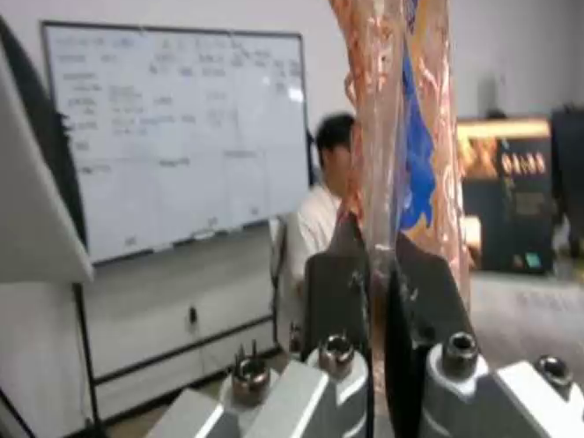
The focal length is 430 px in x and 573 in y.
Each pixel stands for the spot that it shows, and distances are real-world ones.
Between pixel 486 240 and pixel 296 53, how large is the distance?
2257 mm

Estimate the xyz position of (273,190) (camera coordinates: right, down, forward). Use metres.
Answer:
(-0.129, -0.155, 3.230)

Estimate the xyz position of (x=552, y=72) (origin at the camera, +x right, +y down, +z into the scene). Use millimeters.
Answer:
(3139, -1326, 4943)

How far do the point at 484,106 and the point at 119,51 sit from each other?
3.439m

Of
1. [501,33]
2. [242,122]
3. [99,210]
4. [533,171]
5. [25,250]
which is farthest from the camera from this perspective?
[501,33]

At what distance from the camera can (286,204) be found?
3269mm

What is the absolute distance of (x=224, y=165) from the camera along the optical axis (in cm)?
302.2

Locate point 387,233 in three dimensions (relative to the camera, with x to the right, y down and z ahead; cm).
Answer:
(2.9, 0.3, 13.0)

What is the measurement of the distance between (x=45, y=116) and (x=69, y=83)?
117.4 cm

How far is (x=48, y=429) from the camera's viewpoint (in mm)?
2622

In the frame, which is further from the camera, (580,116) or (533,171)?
(580,116)

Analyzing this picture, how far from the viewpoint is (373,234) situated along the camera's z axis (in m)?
0.131

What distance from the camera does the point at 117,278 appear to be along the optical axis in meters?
2.776

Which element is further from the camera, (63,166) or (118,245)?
(118,245)

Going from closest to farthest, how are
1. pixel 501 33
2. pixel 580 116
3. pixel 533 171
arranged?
pixel 533 171
pixel 580 116
pixel 501 33

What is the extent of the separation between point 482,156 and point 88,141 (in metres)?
2.175

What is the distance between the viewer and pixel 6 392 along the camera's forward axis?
2.508 meters

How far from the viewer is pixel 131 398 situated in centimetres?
282.9

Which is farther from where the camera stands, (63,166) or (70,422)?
(70,422)

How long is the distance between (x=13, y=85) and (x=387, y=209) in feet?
4.655

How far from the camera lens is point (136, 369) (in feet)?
9.120

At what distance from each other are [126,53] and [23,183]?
57.93 inches

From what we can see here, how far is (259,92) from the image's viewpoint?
312.8cm
